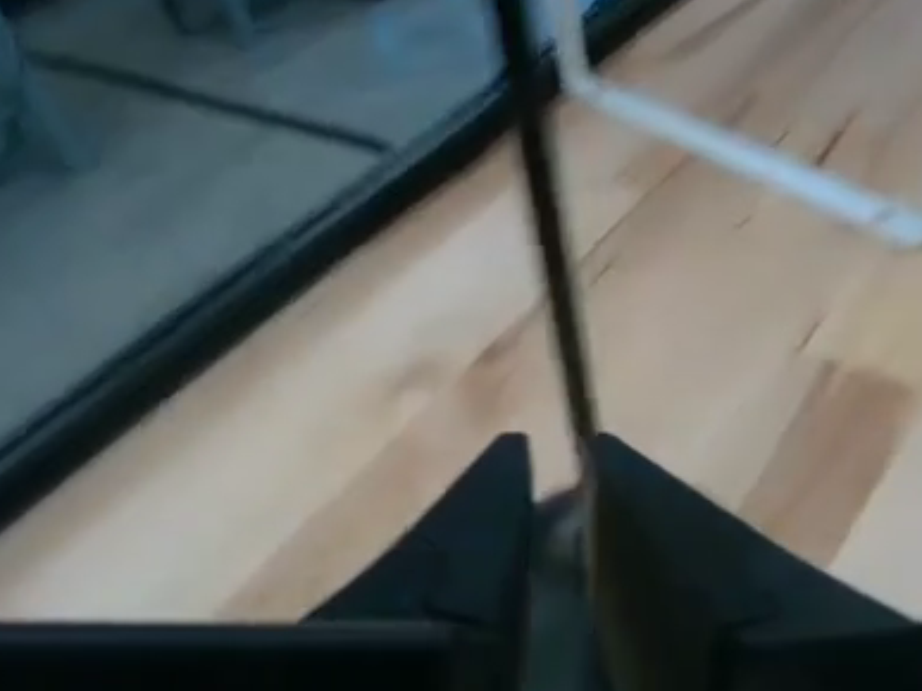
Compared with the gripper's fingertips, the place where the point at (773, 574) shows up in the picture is lower.
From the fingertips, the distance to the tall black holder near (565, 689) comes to 87 mm.
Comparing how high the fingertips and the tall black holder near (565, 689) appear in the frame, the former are higher.
